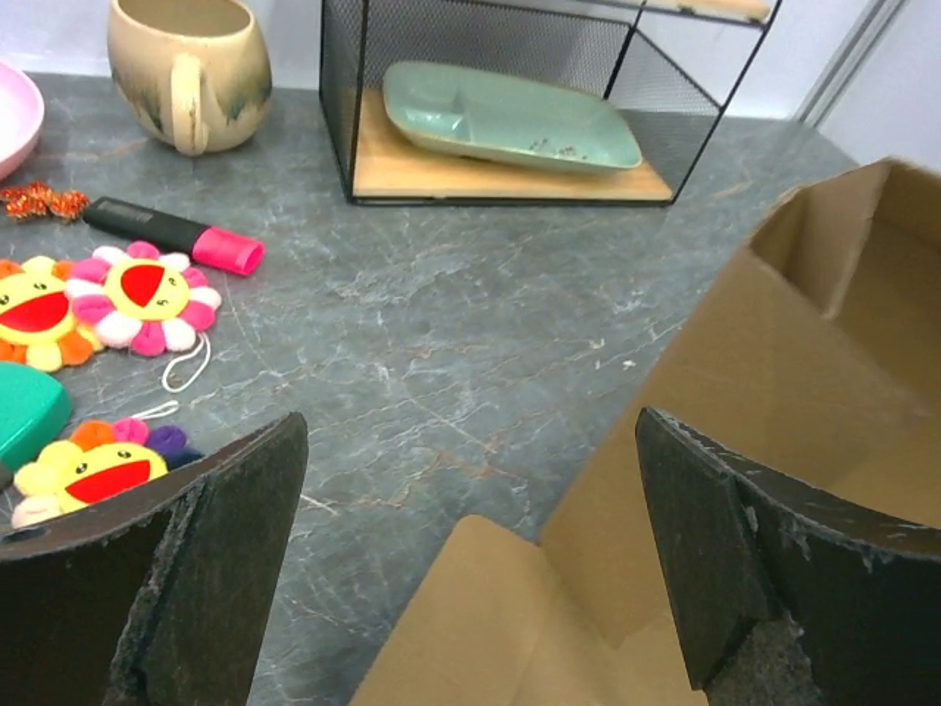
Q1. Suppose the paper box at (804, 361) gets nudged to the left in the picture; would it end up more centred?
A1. Yes.

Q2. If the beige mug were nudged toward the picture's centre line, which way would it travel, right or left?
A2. Right.

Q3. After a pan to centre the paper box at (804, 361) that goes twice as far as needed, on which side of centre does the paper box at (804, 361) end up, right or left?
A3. Left.

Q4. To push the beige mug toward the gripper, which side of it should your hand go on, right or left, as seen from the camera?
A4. Left.

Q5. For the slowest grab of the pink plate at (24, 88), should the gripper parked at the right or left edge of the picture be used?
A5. Right.

